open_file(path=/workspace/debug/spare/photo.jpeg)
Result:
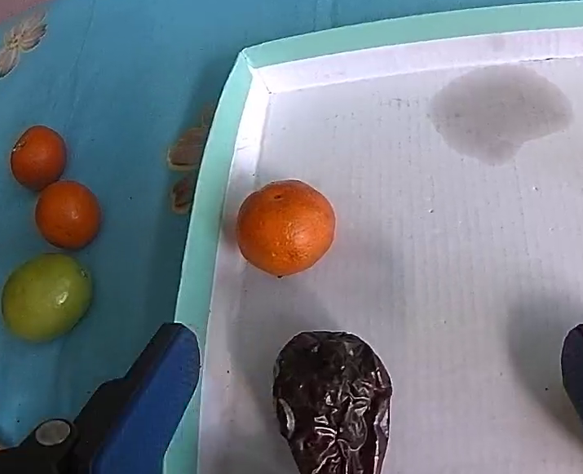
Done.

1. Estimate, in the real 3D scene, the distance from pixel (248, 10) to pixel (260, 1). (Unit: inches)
0.4 inches
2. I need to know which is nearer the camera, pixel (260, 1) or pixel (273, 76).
Pixel (273, 76)
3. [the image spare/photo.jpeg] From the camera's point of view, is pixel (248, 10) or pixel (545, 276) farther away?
Pixel (248, 10)
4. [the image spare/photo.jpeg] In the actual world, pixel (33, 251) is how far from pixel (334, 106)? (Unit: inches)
7.4 inches
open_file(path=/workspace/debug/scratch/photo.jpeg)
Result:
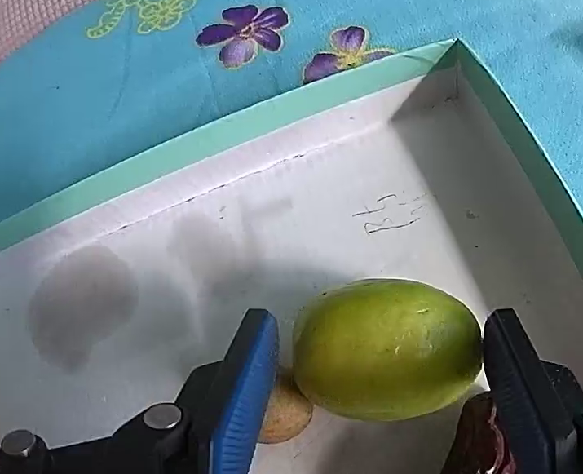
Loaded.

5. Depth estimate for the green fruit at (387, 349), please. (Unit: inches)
4.5 inches
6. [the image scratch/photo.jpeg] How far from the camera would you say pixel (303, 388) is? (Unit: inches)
5.0 inches
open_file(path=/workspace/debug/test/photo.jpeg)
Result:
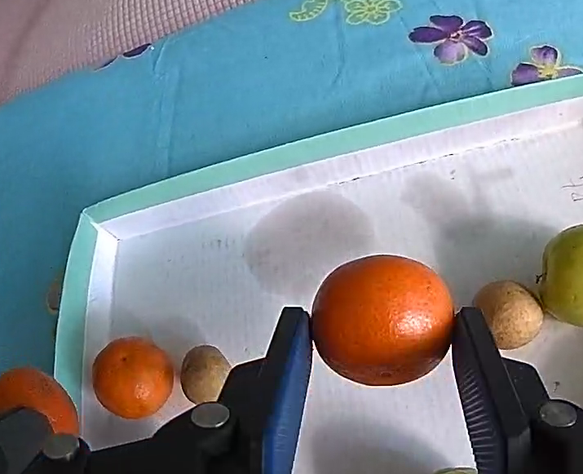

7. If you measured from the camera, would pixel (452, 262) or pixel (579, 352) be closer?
Pixel (579, 352)
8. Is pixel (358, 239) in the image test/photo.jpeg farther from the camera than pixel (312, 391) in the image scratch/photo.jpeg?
Yes
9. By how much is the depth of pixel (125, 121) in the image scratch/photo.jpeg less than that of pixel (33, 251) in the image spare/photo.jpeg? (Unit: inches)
1.4 inches
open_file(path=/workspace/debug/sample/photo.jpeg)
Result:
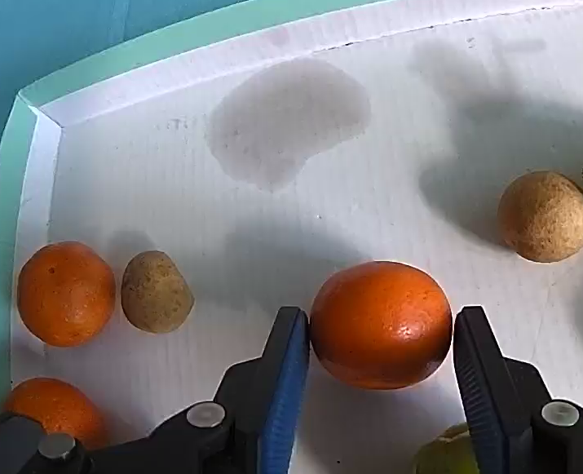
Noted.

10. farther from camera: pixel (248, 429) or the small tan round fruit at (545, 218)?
The small tan round fruit at (545, 218)
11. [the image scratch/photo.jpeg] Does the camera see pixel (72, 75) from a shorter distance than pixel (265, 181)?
No
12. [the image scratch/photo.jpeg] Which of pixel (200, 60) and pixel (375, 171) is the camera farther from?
Pixel (200, 60)
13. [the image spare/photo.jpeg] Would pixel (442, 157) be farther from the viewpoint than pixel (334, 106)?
No
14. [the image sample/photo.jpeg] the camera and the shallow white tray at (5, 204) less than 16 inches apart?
Yes
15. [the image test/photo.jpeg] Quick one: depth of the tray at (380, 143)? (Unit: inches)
8.5 inches
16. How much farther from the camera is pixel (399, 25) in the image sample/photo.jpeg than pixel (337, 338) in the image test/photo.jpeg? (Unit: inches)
2.1 inches
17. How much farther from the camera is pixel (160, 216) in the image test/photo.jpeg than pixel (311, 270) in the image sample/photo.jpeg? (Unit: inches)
3.8 inches
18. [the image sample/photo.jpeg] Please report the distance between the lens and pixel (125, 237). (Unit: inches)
7.1 inches
